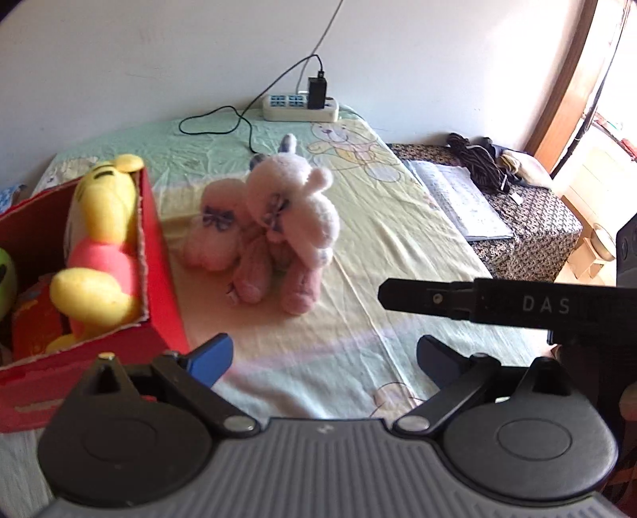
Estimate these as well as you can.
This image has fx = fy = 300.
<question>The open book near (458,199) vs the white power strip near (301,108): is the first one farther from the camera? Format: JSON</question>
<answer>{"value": true}</answer>
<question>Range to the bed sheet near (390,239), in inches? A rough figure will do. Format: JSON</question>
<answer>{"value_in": 16}</answer>
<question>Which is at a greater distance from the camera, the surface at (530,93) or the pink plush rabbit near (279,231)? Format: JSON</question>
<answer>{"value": "surface at (530,93)"}</answer>
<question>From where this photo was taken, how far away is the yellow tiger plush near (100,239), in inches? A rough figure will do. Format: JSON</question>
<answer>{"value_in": 6}</answer>
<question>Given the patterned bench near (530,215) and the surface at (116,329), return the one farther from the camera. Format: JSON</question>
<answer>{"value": "patterned bench near (530,215)"}</answer>
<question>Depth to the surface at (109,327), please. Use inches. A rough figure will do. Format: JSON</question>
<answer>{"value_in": 5}</answer>
